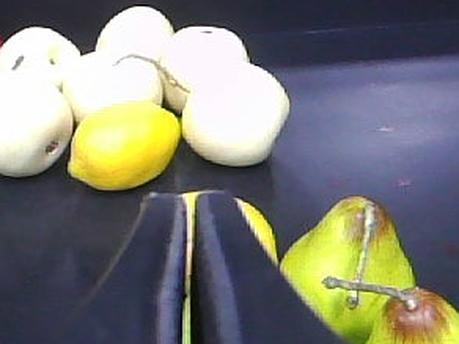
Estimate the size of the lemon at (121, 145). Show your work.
Actual size ≈ 8.1 cm
Endpoints: (71, 145), (176, 145)
Size in the image = 176 − 71 = 105 px
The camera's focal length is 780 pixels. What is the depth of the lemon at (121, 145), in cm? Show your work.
Distance from the camera = focal length × actual size / size in the image = 780 × 8.1 / 105 = 60.2 cm
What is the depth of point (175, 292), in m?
0.088
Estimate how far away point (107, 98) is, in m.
0.631
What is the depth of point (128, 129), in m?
0.583
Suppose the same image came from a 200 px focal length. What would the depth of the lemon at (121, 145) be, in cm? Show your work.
Distance from the camera = focal length × actual size / size in the image = 200 × 8.1 / 105 = 15.4 cm
